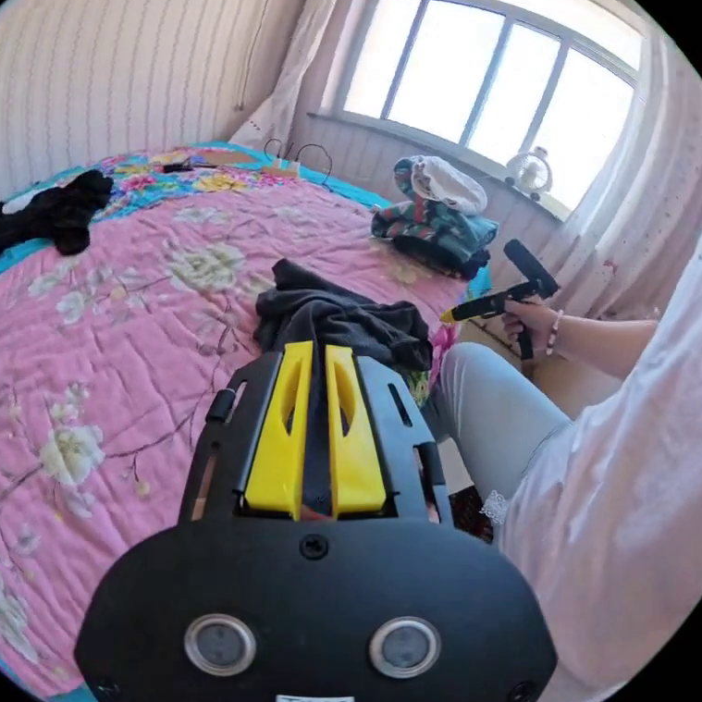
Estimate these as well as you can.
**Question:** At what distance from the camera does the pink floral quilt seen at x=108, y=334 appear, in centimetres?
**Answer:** approx. 32.9cm

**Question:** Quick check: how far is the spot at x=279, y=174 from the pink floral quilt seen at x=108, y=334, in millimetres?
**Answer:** approx. 1227mm

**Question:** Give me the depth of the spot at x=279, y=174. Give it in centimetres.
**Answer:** approx. 115.0cm

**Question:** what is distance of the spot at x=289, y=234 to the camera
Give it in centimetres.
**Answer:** approx. 70.5cm

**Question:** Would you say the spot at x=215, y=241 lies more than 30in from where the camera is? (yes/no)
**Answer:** no

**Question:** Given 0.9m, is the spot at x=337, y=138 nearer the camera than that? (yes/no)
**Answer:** no

